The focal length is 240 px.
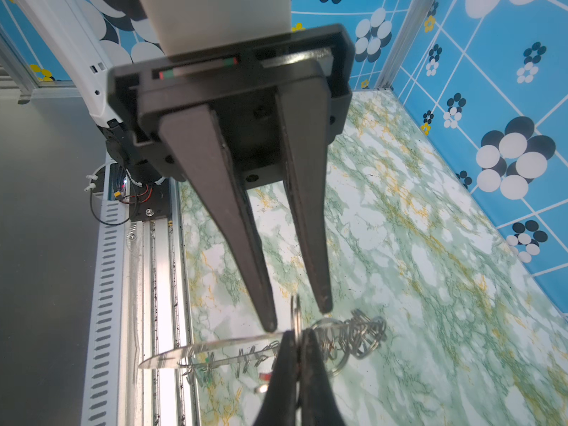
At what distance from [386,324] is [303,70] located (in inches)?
17.36

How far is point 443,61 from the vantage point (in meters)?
0.652

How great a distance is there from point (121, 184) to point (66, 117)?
0.754ft

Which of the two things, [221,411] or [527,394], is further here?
[527,394]

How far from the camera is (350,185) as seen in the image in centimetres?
57.1

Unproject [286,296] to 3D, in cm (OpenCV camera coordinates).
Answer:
(0.7, 13.7, 42.5)

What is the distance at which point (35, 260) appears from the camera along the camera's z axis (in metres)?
0.403

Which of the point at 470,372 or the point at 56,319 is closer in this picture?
the point at 56,319

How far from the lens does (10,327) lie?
35.7cm

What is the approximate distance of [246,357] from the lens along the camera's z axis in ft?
1.210

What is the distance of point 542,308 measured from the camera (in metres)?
0.474

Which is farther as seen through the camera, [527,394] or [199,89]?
[527,394]

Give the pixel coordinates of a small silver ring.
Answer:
[296, 313]

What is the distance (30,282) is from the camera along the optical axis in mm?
388

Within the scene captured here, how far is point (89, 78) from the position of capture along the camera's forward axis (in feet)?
1.087

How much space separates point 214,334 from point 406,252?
0.398 metres

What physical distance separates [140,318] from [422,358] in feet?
1.519

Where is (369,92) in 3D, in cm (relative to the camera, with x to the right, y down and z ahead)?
(28.7, -37.9, 78.0)
